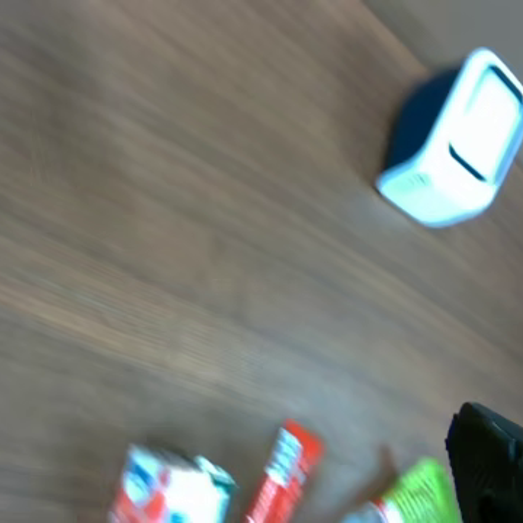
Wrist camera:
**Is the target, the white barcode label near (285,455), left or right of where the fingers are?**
Easy: right.

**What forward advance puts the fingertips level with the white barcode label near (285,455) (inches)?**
The white barcode label near (285,455): 6.7 inches.

